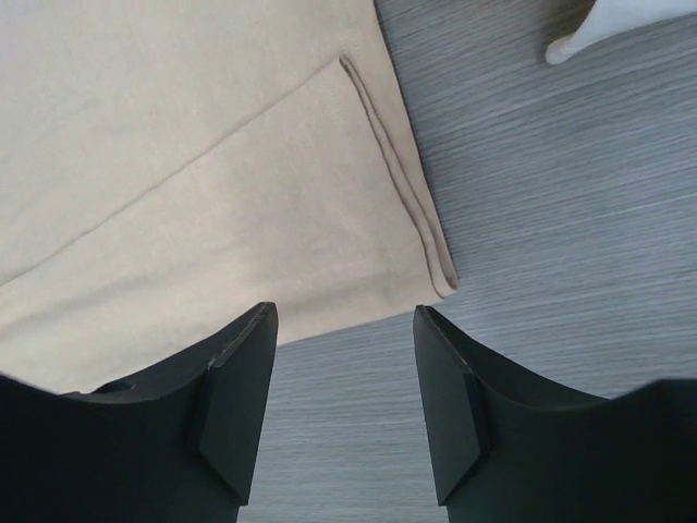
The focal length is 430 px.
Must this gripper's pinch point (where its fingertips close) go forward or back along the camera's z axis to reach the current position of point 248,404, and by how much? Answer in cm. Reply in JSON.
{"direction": "back", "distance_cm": 4.0}

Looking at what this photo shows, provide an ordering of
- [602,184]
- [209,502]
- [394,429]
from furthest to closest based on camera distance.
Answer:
[394,429] → [602,184] → [209,502]

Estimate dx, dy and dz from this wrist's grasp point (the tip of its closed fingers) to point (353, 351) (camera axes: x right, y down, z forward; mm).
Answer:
(5, 41, 129)

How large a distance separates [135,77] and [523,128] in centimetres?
24.8

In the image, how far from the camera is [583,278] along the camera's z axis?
22.3 centimetres

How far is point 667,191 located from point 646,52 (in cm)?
6.5

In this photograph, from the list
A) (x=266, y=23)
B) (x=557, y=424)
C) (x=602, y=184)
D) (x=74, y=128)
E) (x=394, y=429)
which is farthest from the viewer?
(x=74, y=128)

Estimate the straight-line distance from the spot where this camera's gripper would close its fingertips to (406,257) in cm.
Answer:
11.0

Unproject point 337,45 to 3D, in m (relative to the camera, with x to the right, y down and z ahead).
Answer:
(-0.007, -0.120, 0.236)

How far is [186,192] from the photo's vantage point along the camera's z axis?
0.291m

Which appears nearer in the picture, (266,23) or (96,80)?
(266,23)

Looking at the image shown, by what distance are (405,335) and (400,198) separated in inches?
3.30

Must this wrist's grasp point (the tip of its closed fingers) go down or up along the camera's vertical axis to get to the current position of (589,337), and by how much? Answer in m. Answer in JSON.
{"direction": "down", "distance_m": 0.023}

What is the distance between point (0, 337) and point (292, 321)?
311 mm

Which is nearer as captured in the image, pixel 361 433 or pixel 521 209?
pixel 521 209

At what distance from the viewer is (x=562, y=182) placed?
0.709 feet

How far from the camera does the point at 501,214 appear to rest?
0.229 meters

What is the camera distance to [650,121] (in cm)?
19.8

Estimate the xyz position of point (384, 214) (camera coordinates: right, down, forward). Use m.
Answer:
(0.020, -0.027, 0.249)

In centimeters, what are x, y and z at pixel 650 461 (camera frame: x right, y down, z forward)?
(2.6, 1.7, 3.7)

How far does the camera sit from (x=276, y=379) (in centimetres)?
30.4

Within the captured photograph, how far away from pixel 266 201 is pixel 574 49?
183 mm

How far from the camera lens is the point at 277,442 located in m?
0.318

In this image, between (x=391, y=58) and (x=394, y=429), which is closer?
(x=391, y=58)

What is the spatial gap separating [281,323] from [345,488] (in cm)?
13.1

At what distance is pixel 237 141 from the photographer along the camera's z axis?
269 mm

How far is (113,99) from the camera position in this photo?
0.961 ft
